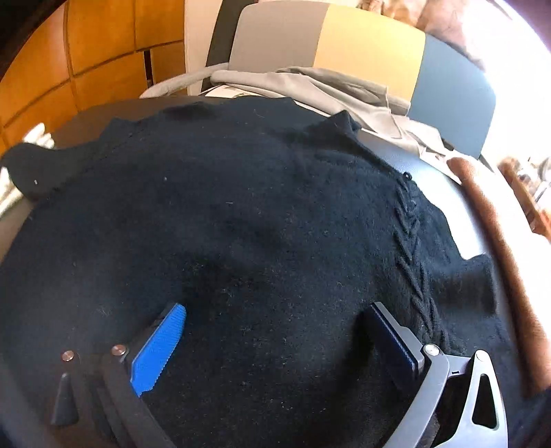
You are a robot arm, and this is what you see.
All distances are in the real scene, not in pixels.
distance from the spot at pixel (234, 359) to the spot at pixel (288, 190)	117 millimetres.
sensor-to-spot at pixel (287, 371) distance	89 millimetres.
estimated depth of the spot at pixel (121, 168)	158 millimetres.
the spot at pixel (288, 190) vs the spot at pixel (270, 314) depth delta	48 millimetres.
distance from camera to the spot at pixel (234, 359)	90 millimetres.
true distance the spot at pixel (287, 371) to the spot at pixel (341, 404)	34 millimetres.
